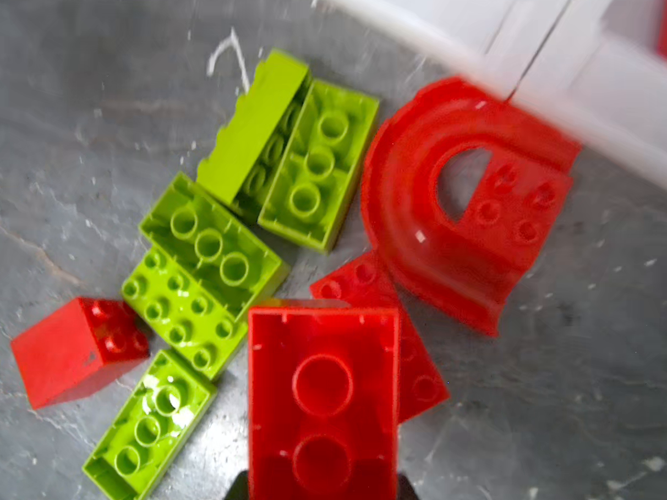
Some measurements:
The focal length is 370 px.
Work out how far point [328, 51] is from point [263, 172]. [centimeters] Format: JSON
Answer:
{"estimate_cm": 7.4}
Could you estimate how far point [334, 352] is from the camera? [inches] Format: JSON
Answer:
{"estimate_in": 2.9}
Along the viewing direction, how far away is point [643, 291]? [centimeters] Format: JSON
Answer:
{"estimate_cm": 15.7}
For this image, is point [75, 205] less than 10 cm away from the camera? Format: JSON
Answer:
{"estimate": false}
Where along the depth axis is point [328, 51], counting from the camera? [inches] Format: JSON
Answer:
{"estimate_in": 7.7}
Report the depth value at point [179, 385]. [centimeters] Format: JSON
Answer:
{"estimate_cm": 16.6}
